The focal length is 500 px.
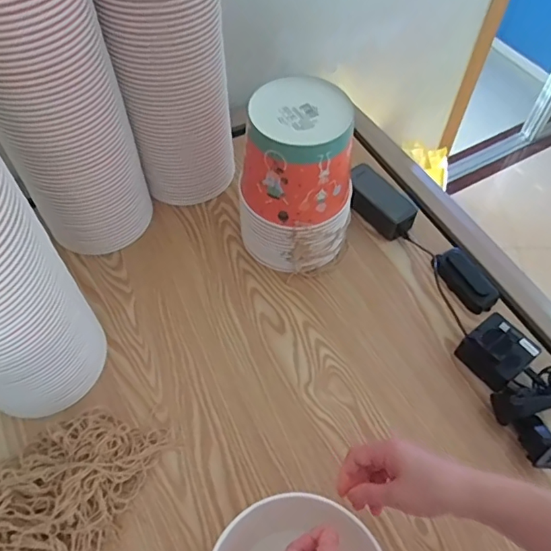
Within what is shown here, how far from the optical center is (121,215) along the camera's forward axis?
735 mm

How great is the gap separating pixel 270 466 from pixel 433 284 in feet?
1.175

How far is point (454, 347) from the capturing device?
70.0 cm

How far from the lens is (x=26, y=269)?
481mm

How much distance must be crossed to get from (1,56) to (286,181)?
13.19 inches

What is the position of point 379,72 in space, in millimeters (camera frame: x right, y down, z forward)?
(310, -609, 1491)

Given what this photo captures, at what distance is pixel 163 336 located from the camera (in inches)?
27.67

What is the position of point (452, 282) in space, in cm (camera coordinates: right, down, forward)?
(26.2, 1.1, 73.8)

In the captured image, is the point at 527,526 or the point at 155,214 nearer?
the point at 527,526

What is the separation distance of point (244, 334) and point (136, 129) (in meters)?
0.332

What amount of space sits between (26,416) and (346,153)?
20.50 inches

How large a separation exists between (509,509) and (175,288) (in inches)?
20.25

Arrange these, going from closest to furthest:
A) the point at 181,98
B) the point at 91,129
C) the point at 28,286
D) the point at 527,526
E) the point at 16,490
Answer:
1. the point at 527,526
2. the point at 28,286
3. the point at 16,490
4. the point at 91,129
5. the point at 181,98

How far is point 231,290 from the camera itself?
0.749m

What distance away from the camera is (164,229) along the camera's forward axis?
0.814 m

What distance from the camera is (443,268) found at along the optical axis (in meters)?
0.755

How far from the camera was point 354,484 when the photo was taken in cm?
48.5

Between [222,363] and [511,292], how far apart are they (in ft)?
1.460

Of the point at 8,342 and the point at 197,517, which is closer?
the point at 8,342

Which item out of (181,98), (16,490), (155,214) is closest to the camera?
(16,490)

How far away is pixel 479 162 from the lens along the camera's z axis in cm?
199.5

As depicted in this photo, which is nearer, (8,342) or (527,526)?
(527,526)

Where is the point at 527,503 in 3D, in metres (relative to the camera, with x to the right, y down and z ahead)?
(0.201, 0.182, 0.397)
